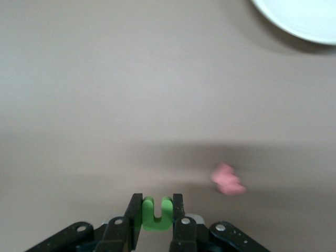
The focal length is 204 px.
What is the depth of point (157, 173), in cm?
25.5
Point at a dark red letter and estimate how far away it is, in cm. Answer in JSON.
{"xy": [228, 179], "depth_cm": 23.9}
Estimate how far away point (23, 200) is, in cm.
27.9
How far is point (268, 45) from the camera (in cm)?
22.9
